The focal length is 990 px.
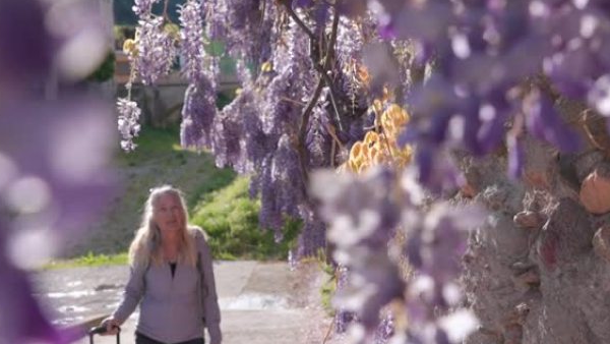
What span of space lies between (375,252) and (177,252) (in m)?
3.61

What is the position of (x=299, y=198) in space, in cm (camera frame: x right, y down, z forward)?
(-3, 17, 609)

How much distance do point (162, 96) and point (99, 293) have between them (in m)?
14.6

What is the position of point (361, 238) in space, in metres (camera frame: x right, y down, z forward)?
(0.04, 0.05, 0.71)

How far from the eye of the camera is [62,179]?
54 centimetres

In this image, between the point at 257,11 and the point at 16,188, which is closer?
the point at 16,188

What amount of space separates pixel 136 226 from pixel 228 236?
2102mm

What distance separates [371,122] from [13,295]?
14.7ft

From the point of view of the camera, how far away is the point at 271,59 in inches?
249

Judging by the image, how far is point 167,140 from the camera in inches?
858

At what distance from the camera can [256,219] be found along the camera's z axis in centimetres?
1248

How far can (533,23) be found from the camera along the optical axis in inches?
28.0

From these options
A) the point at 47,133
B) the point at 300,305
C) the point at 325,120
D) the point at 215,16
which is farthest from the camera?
the point at 300,305

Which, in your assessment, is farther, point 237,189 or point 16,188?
point 237,189

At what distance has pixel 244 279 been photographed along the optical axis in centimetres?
1022

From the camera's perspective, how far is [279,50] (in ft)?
19.0

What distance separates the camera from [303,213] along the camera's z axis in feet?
20.1

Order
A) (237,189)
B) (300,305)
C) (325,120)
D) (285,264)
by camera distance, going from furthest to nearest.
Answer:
1. (237,189)
2. (285,264)
3. (300,305)
4. (325,120)

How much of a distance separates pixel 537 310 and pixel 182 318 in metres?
2.13

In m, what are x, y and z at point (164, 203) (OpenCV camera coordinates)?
(-0.60, 0.13, 4.25)

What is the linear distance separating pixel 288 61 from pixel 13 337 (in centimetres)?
517

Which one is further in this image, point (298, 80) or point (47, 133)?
point (298, 80)

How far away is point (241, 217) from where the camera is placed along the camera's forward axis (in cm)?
1249
